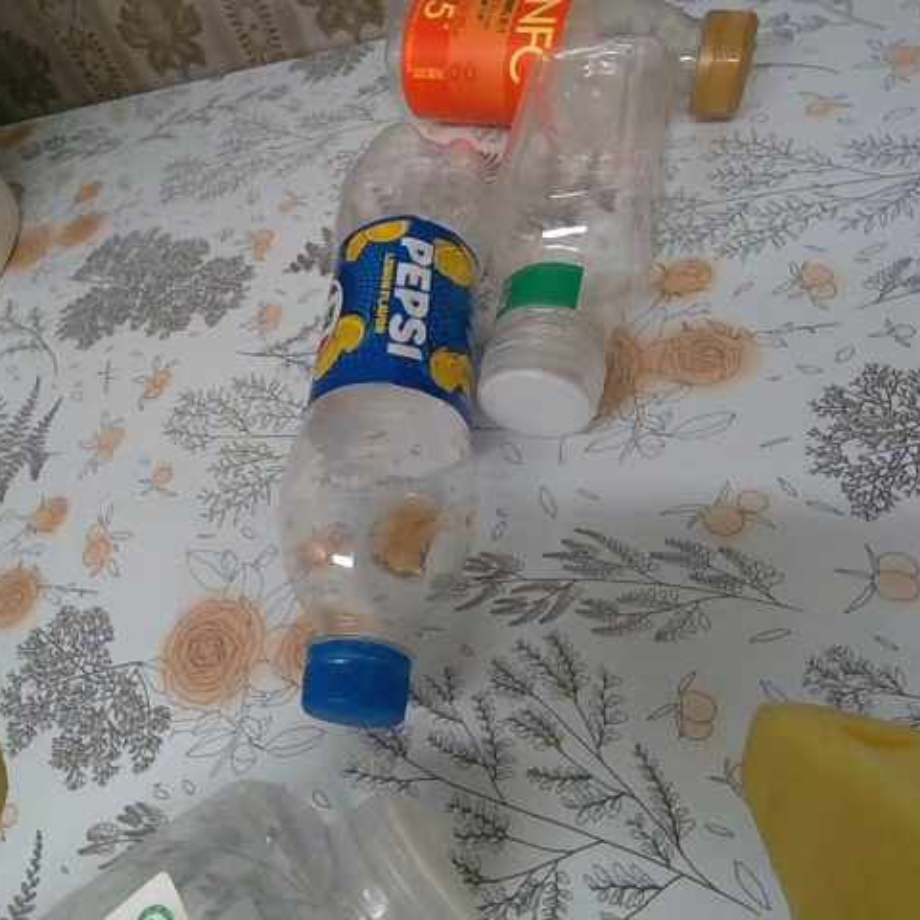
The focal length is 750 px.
> Which would a lidar pulse from the camera bounce back from sooner: the orange bottle near (503, 29) or the Pepsi bottle near (388, 441)?
the Pepsi bottle
> Rotating the picture 90 degrees counterclockwise, which would sit farther left, the Pepsi bottle near (388, 441) or the orange bottle near (503, 29)?
the orange bottle
